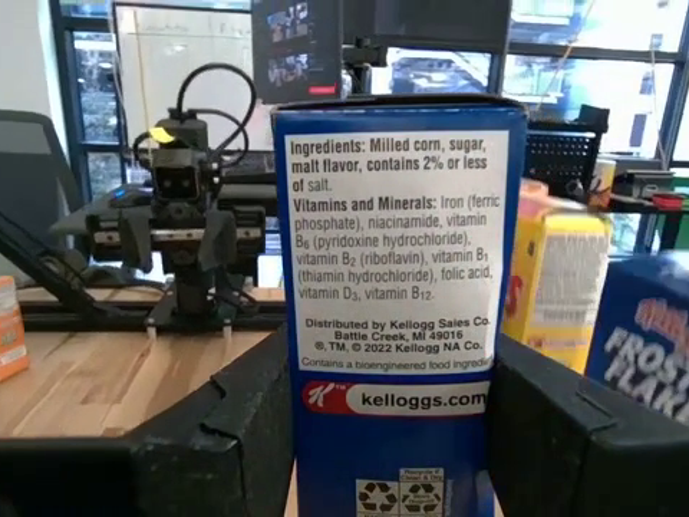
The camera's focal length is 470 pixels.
pixel column 419, row 193 distance to camera: 0.07 metres
pixel column 508, row 75 to pixel column 306, row 72 depth separation: 2.36 metres
depth of pixel column 187, row 217: 0.50 metres
